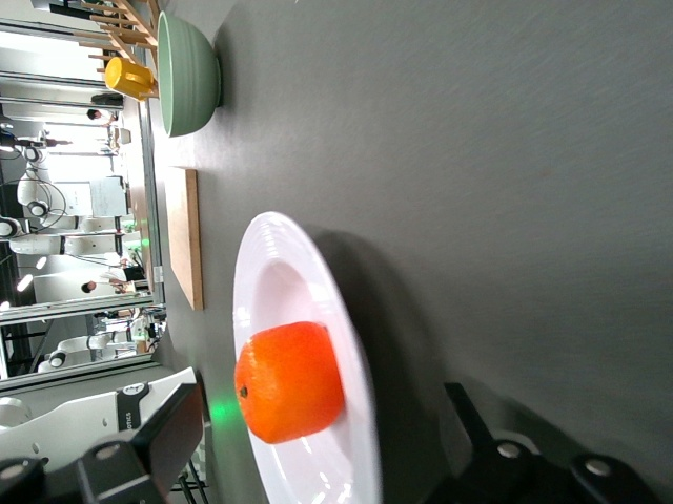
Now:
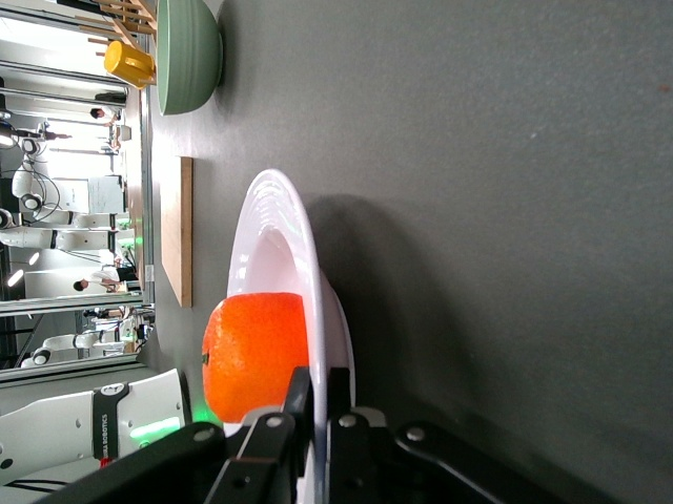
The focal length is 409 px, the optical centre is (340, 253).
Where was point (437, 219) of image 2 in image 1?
[407, 248]
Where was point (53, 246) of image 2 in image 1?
[62, 252]
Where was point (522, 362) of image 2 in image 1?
[470, 362]
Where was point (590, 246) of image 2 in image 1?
[510, 277]
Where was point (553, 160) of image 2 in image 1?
[484, 211]
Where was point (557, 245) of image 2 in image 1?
[489, 275]
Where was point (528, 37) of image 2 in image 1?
[464, 114]
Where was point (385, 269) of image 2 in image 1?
[370, 285]
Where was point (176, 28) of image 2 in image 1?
[177, 60]
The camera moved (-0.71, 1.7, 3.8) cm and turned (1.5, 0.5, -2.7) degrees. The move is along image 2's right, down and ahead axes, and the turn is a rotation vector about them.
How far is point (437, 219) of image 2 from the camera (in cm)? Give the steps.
Match in image 1: (407, 248)
Lens distortion: small
Without the rotation = (407, 248) rotated by (-1.5, -0.5, 2.7) degrees = (403, 262)
Shift in y = 262 − 219 = 43 px
Pixels from centre = 262 − 253 = 9 px
Depth = (focal length × move down − pixels from centre × move ahead) / shift = (409 × 1.7 − 9 × 3.8) / 43 = (695.3 − 34.2) / 43 = 661.1 / 43 = 15.4 cm
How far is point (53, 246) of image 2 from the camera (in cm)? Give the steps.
Match in image 1: (62, 252)
Lens distortion: small
Without the rotation = (62, 252) rotated by (-1.5, -0.5, 2.7) degrees = (57, 249)
Shift in x = 57 − 53 = 4 px, too small to triangulate
Depth ≈ 227.5 cm
